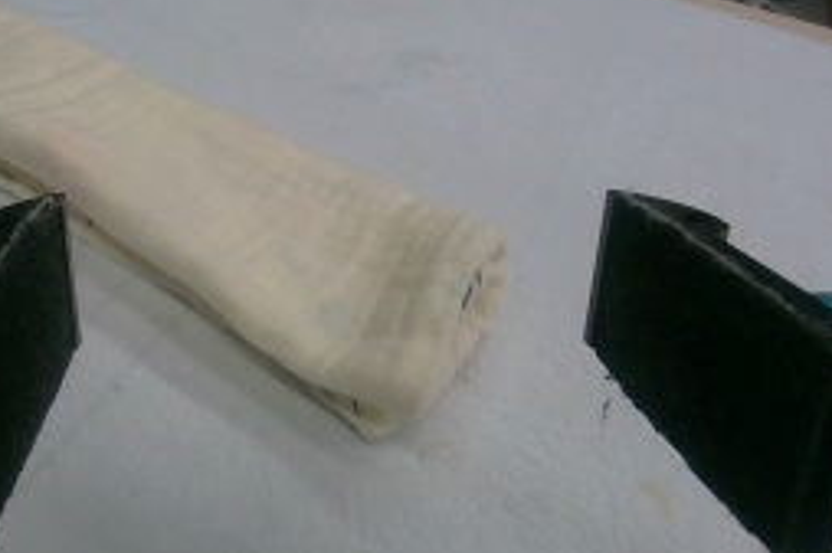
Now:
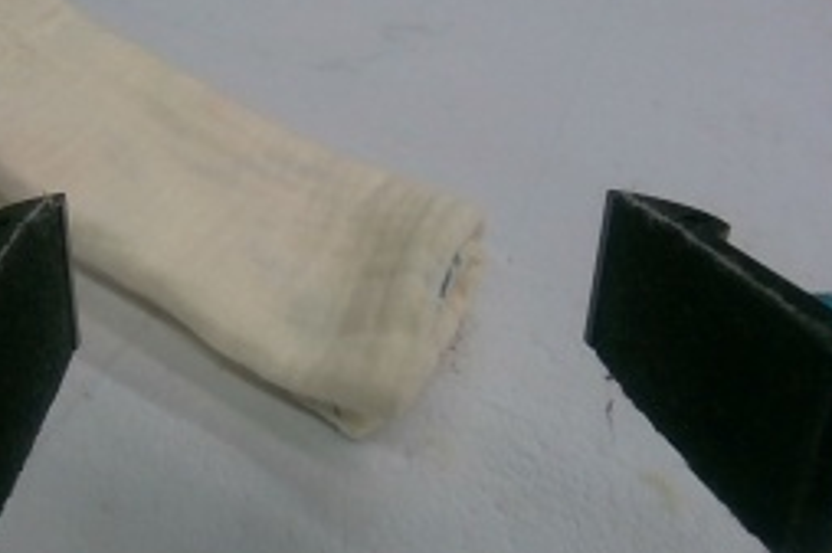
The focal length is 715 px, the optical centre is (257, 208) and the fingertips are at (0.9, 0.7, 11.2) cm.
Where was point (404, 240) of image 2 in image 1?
[429, 255]
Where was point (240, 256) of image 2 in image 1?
[274, 259]
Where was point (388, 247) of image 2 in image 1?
[413, 260]
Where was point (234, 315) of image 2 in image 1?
[266, 310]
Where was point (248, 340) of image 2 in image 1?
[278, 333]
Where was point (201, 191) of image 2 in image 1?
[231, 197]
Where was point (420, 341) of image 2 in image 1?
[441, 349]
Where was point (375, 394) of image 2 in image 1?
[396, 391]
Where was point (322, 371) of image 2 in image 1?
[347, 368]
